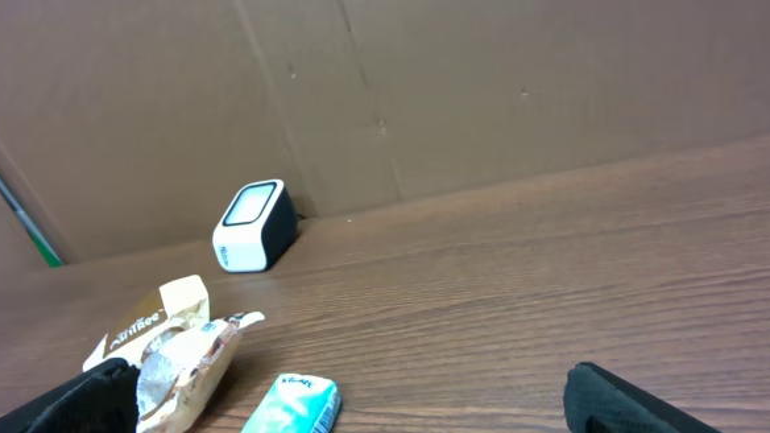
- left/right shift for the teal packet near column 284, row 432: Left 5.4 cm
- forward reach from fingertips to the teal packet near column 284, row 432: 13.6 cm
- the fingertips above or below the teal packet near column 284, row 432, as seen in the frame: Above
